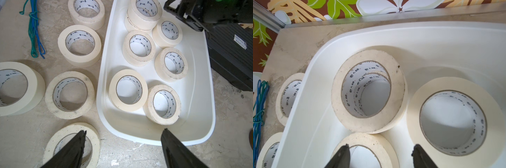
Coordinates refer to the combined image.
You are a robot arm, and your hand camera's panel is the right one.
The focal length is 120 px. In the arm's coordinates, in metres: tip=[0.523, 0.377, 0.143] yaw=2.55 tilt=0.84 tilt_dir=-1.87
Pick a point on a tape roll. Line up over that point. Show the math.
Tape roll: pixel (372, 138)
Where the gripper would land: (401, 139)
Gap right in the image ≈ -0.041 m
Gap up in the image ≈ 0.002 m
Image right, in the arm's axes = (cos(yaw), sin(yaw)) = (cos(2.55), sin(2.55)) = (-0.830, 0.558)
Image up, in the arm's axes = (-sin(yaw), cos(yaw)) = (-0.558, -0.830)
Move = gap right × image right + gap up × image up = -0.041 × (-0.830, 0.558) + 0.002 × (-0.558, -0.830) = (0.033, -0.025) m
New position = tip + move = (0.523, 0.377) + (0.033, -0.025) = (0.556, 0.352) m
Length of the move = √(0.033² + (-0.025)²) = 0.041 m
Already lined up (within 0.02 m)? 0.041 ≥ 0.02, so no
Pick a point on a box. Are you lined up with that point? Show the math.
Box: pixel (313, 125)
Where the gripper would land: (401, 139)
Gap right in the image ≈ -0.148 m
Gap up in the image ≈ 0.020 m
Image right, in the arm's axes = (cos(yaw), sin(yaw)) = (cos(2.55), sin(2.55)) = (-0.830, 0.558)
Image up, in the arm's axes = (-sin(yaw), cos(yaw)) = (-0.558, -0.830)
Move = gap right × image right + gap up × image up = -0.148 × (-0.830, 0.558) + 0.020 × (-0.558, -0.830) = (0.112, -0.099) m
New position = tip + move = (0.523, 0.377) + (0.112, -0.099) = (0.635, 0.278) m
Length of the move = √(0.112² + (-0.099)²) = 0.149 m
Lined up (within 0.02 m)? 0.149 ≥ 0.02, so no
